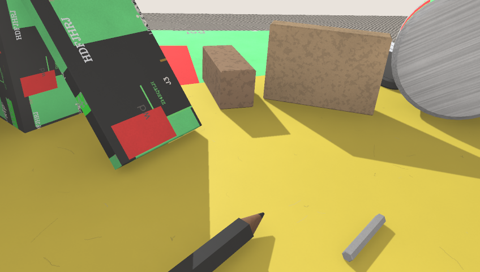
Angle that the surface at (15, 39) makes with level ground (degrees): 90°
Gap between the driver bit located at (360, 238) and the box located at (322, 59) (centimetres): 11.2 cm
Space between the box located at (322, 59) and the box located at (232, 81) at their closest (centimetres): 1.2 cm
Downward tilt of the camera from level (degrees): 29°
